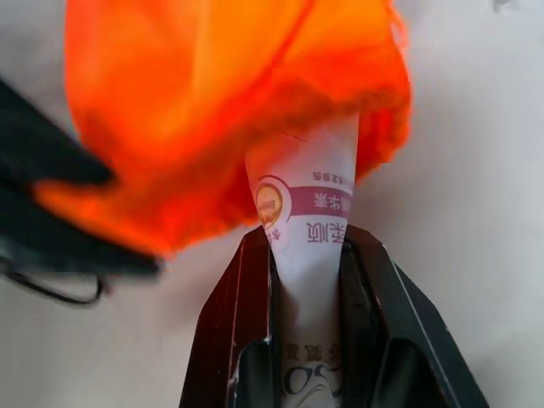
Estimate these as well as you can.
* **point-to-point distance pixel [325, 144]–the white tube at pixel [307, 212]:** 1.5 centimeters
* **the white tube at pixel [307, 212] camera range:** 6.5 centimeters
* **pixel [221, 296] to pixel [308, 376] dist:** 2.2 centimeters
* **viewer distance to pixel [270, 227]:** 6.8 centimeters
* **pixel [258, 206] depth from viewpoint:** 7.1 centimeters
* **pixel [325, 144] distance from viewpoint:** 6.8 centimeters
